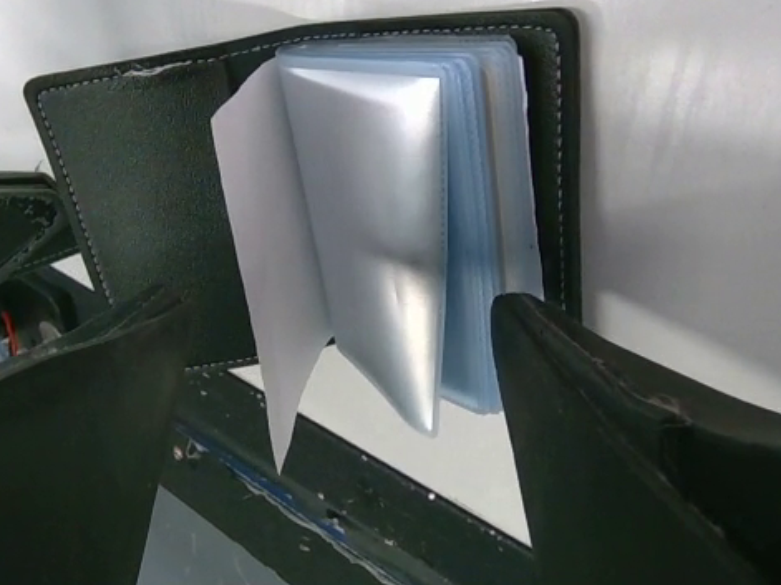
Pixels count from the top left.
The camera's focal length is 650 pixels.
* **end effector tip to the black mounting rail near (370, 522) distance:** 16 cm
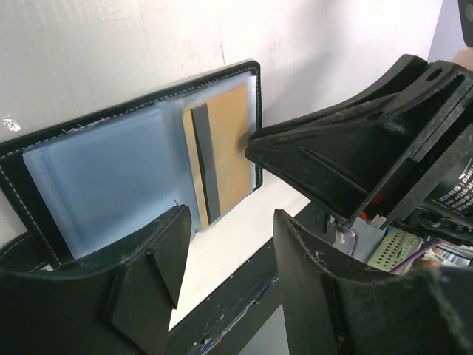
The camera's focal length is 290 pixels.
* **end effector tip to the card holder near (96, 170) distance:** 7 cm
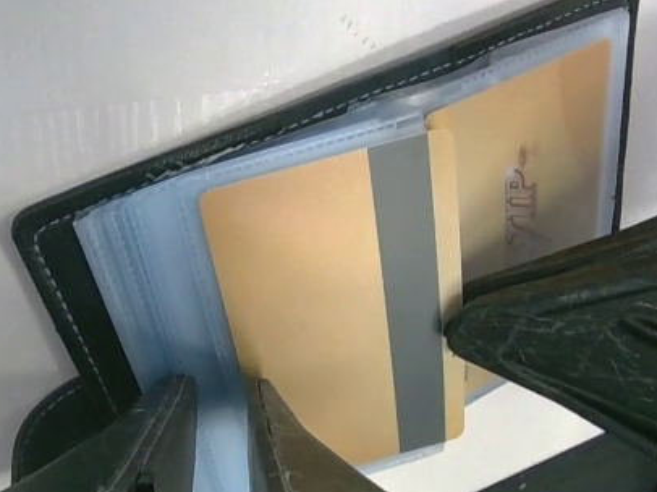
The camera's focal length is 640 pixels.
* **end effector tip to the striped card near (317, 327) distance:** 3 cm
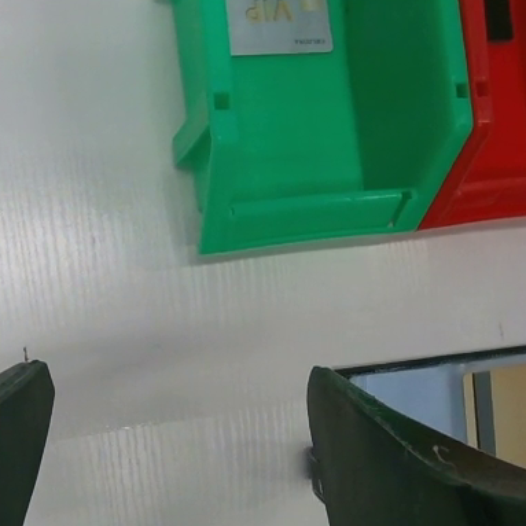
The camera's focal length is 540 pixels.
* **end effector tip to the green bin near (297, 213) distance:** 13 cm
